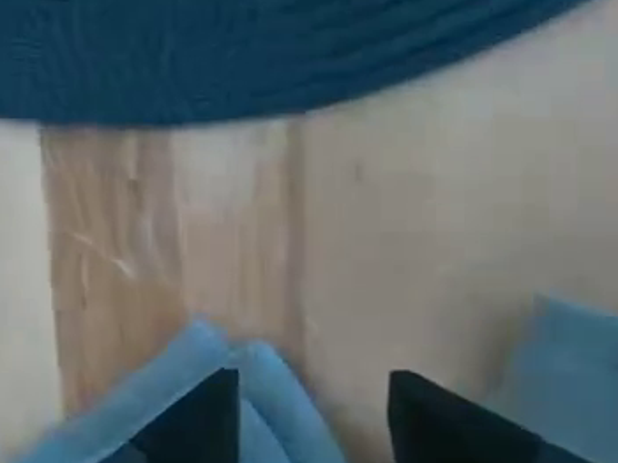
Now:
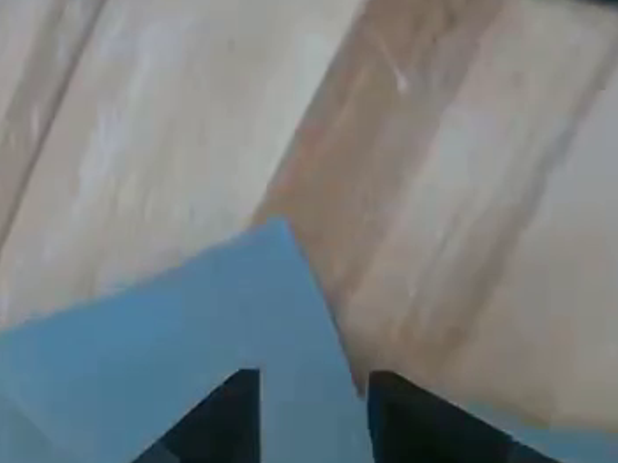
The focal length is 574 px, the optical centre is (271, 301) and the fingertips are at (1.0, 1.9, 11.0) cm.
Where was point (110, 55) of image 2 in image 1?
out of view
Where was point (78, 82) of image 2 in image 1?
out of view
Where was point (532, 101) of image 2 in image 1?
[249, 228]
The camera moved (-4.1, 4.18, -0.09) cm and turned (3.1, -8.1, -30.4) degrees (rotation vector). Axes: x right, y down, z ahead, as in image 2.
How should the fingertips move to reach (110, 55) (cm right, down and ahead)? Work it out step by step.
In image 1: out of view, so can't triangulate
Depth by eye ≈ 16.6 cm
Right of the camera = (x − centre x) × depth ÷ focal length = (110 − 271) × 16.6 ÷ 574 = -4.7 cm
Down from the camera = (y − centre y) × depth ÷ focal length = (55 − 301) × 16.6 ÷ 574 = -7.1 cm
Offset = (right, down, depth) − fingertips = (-4.7, -7.1, 16.6) − (1.0, 1.9, 11.0) = (-5.7, -9.0, 5.6) cm
Would closing now pinch that exact spot? no
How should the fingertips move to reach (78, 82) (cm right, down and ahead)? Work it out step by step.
In image 1: out of view, so can't triangulate
Depth by eye ≈ 17.0 cm
Right of the camera = (x − centre x) × depth ÷ focal length = (78 − 271) × 17.0 ÷ 574 = -5.7 cm
Down from the camera = (y − centre y) × depth ÷ focal length = (82 − 301) × 17.0 ÷ 574 = -6.5 cm
Offset = (right, down, depth) − fingertips = (-5.7, -6.5, 17.0) − (1.0, 1.9, 11.0) = (-6.7, -8.4, 6.0) cm
Would closing now pinch that exact spot? no
